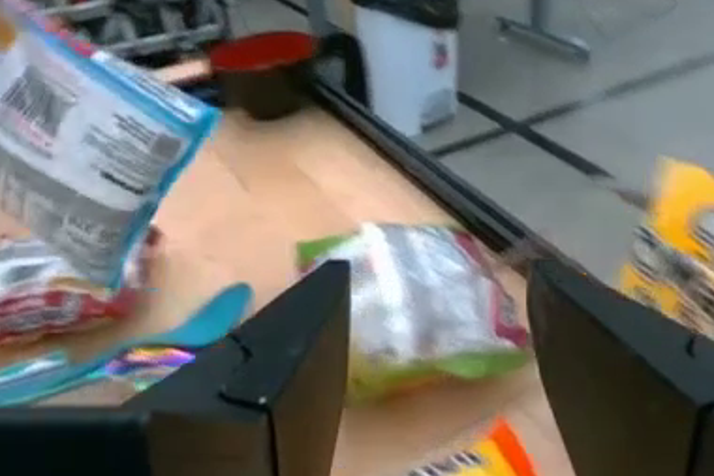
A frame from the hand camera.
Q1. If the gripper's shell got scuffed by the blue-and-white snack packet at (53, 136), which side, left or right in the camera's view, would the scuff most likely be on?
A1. left

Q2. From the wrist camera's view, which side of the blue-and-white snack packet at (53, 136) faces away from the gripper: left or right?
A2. left

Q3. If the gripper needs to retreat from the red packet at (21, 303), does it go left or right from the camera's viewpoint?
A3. right

